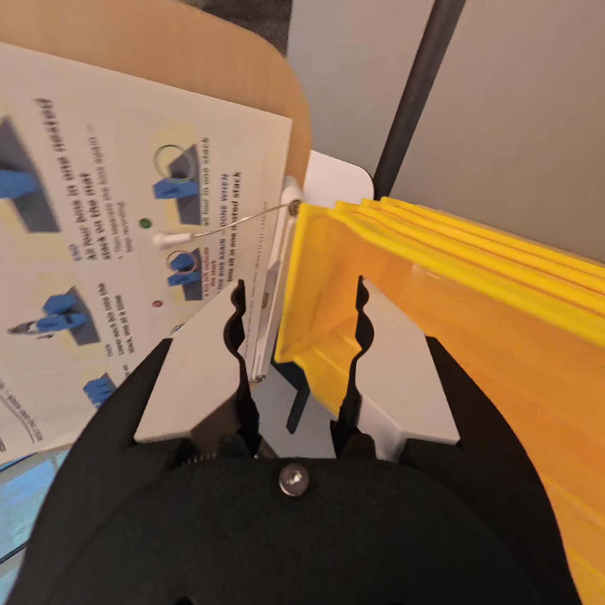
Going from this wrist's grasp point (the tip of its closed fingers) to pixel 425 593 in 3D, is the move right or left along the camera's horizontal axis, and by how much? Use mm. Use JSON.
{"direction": "right", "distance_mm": 19}

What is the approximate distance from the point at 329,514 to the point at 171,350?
0.221 ft

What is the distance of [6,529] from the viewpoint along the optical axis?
1968 millimetres

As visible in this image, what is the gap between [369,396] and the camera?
7.0 cm

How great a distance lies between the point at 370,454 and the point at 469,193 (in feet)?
0.79

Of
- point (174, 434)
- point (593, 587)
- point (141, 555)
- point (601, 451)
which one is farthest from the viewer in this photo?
point (601, 451)

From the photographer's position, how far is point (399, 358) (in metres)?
0.08

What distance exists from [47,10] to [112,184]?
0.06m

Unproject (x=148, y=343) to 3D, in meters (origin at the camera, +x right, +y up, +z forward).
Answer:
(-0.128, -0.034, 0.211)

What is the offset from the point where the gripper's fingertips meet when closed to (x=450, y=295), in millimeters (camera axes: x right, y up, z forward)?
(112, -9, 39)

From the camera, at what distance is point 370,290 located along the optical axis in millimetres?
117

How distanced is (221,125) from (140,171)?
0.166 feet

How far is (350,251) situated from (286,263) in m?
0.06

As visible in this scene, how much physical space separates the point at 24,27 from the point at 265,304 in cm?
18.7

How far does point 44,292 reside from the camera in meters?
0.15

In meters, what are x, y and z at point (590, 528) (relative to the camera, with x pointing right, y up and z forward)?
(0.133, -0.104, 0.117)

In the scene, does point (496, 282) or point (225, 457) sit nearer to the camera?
point (225, 457)

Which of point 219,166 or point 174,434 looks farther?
point 219,166

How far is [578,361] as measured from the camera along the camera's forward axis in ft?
0.51

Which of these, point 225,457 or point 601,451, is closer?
point 225,457

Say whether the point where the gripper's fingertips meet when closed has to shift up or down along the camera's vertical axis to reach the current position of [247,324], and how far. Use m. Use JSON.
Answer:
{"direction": "down", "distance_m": 0.035}

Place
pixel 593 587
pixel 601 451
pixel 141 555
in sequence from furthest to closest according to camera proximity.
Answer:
pixel 601 451
pixel 593 587
pixel 141 555

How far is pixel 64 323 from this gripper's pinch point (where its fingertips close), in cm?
16.3

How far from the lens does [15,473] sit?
223.0 cm

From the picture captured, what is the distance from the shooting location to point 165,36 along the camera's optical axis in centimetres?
11.3

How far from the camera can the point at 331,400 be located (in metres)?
0.15

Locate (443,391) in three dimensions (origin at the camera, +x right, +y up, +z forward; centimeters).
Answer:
(4.0, -2.5, 7.1)
